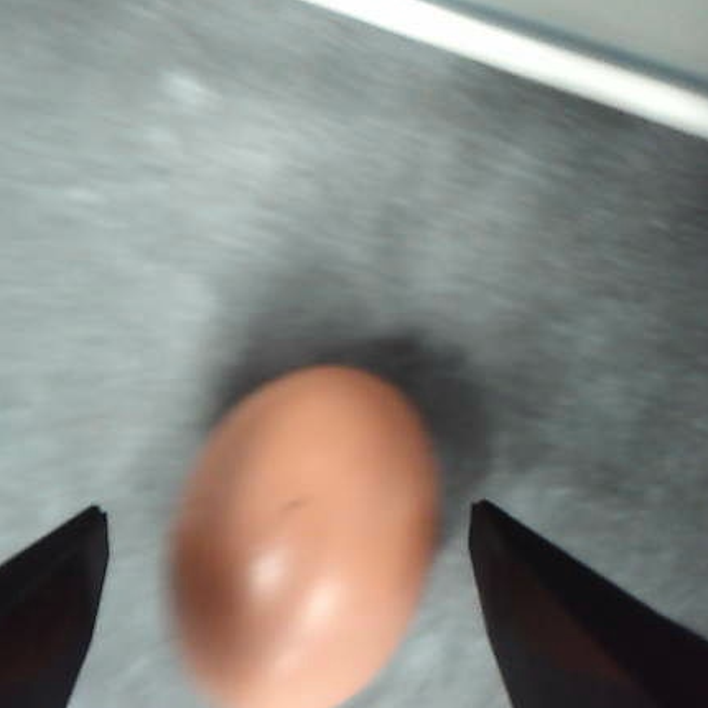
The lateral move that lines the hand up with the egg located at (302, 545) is 0.1cm to the right.
